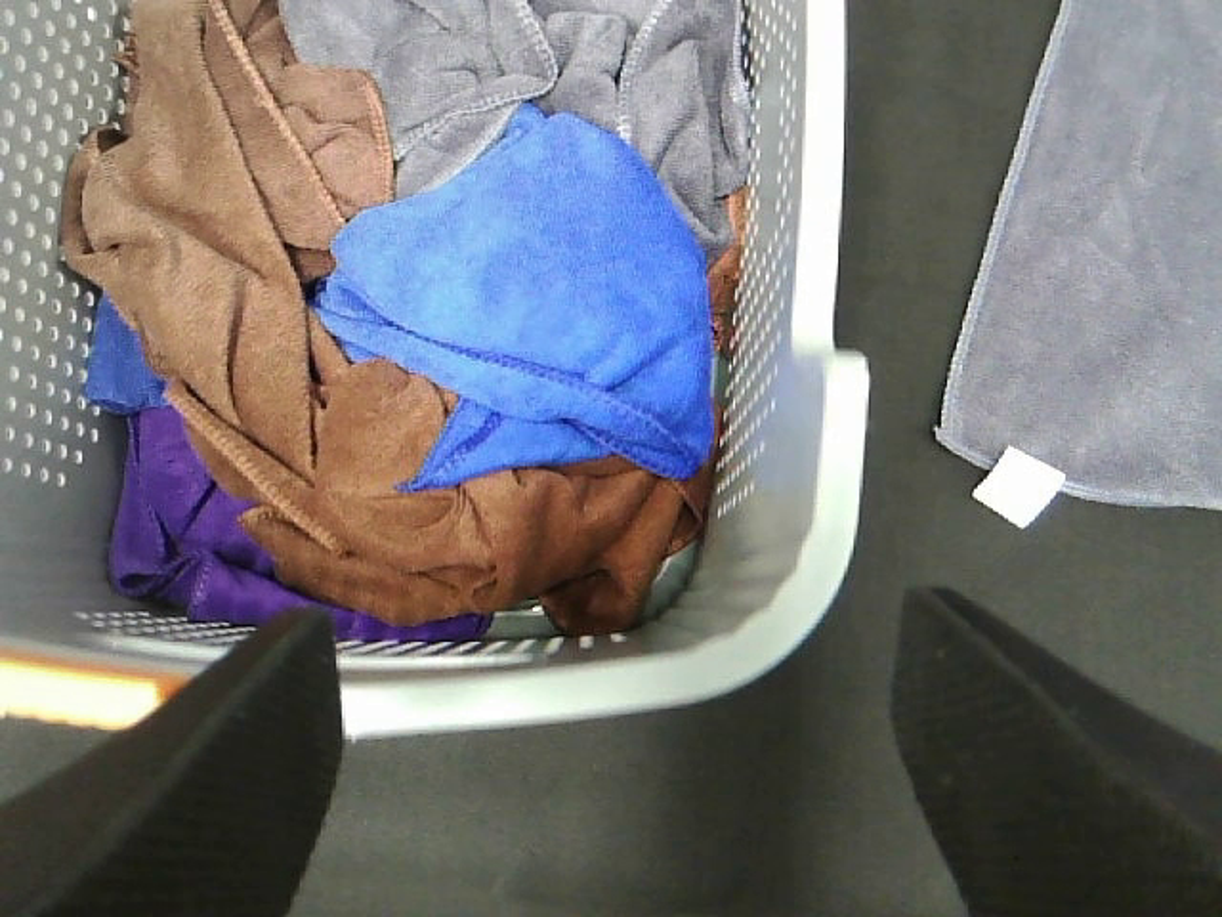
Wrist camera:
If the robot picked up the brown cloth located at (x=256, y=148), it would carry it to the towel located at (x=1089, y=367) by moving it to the right in the frame.
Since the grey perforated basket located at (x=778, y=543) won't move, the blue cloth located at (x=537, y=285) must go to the right in the image to meet it.
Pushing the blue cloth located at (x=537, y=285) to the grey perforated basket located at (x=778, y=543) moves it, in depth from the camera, closer
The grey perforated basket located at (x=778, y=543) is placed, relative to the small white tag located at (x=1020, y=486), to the left in this shot.
